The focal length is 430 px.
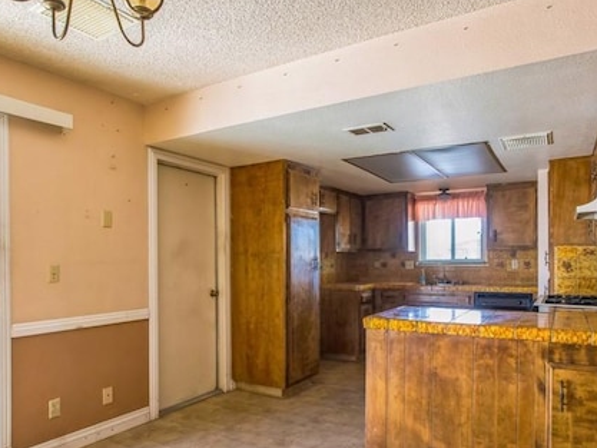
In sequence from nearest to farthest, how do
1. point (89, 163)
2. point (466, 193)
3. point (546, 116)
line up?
point (546, 116) < point (89, 163) < point (466, 193)

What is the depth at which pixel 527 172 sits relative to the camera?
14.4 ft

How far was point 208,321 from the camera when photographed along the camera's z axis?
4095mm

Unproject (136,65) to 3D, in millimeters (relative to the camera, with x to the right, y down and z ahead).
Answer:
(-1003, -986, 2827)

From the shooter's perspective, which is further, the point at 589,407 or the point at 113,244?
the point at 113,244

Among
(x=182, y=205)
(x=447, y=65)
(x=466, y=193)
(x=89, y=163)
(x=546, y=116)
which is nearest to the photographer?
(x=447, y=65)

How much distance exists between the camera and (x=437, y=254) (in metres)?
5.85

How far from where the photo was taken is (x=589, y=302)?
2.82 m

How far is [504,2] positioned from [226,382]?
3.70 meters

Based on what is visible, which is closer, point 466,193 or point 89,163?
point 89,163

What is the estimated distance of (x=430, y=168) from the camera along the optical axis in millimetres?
4230

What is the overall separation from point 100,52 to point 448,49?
197 cm

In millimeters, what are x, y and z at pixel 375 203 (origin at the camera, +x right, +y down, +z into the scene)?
(1117, -275, 6068)

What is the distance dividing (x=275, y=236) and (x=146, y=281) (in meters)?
1.18

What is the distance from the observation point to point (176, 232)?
385 centimetres

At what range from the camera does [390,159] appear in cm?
387

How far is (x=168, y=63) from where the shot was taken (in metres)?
2.79

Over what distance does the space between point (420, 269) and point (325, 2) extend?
4424 mm

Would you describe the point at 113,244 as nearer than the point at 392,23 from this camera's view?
No

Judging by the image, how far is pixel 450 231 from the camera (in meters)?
5.78

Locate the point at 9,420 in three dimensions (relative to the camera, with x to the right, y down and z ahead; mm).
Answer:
(-1720, 1178, 2585)

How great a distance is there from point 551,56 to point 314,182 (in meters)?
2.72

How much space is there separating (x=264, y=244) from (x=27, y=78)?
2122 mm
